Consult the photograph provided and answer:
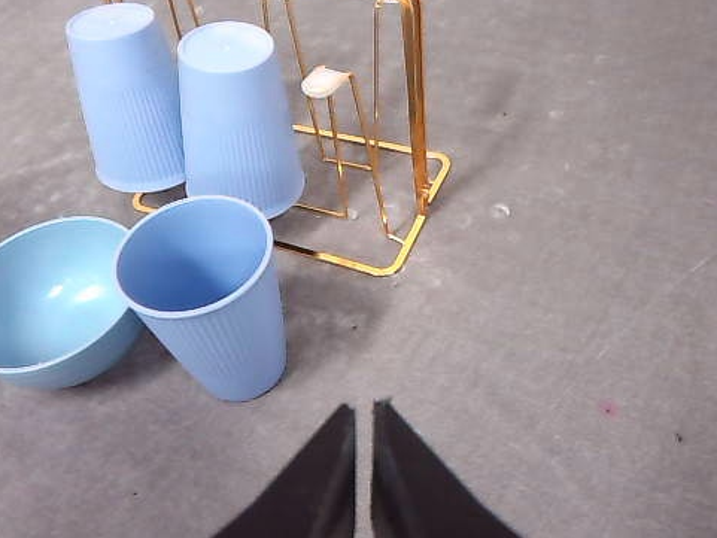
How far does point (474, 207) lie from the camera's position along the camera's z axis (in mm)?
484

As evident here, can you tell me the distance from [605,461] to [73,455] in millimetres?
298

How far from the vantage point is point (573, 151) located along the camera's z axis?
0.51m

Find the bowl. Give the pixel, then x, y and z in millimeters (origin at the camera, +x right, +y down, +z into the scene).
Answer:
(40, 300), at (-211, 21, 449)

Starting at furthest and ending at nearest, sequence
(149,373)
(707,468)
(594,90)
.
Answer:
(594,90), (149,373), (707,468)

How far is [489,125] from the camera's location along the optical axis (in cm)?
53.9

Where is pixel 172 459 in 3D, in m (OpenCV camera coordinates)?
(-0.106, 0.109, 0.386)

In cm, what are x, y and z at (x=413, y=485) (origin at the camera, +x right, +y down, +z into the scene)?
(0.7, 2.9, 9.0)

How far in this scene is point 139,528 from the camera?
36.1 centimetres

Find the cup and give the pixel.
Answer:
(207, 294)

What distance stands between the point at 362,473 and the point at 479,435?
0.07 m

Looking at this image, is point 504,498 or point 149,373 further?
point 149,373

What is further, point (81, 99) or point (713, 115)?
point (713, 115)

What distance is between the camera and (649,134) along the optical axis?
0.51m

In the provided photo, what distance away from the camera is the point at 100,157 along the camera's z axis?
1.542 ft

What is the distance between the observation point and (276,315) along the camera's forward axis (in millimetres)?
368

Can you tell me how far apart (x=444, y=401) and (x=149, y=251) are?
0.19m

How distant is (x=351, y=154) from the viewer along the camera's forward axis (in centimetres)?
53.8

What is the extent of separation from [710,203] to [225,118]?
0.33 m
